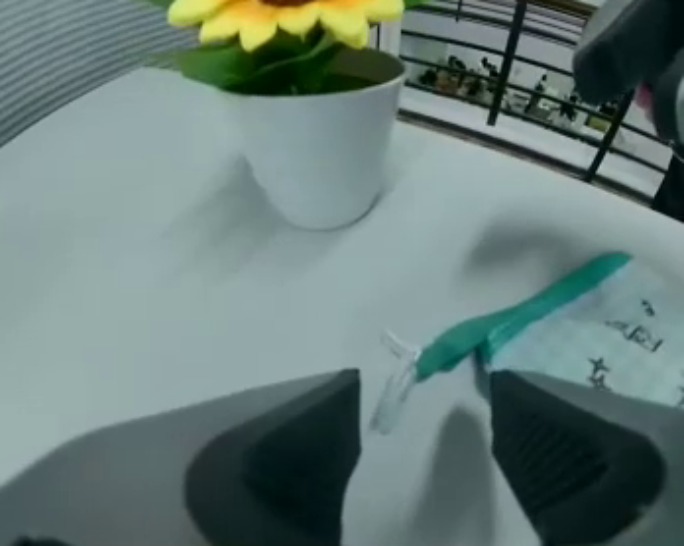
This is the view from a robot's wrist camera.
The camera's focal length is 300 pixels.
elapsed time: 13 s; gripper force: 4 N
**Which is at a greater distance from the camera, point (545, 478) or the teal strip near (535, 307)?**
the teal strip near (535, 307)

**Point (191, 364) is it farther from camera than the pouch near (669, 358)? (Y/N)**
Y

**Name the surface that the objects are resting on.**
A white tabletop.

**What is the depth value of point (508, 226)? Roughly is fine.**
0.19 m

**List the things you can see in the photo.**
There is a yellow flower in a white pot, a teal item with a clear end, a pale patterned packet or cloth with dark markings, dark gripper fingers, and a black railing.

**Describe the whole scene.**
A gripper with dark fingers reaches over a white table toward a teal item with a clear end, which lies by a pale patterned packet or cloth. A yellow flower in a white pot stands further back. Behind the table is a black railing, with a cluttered area visible beyond it.

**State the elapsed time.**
The elapsed time is 13 s.

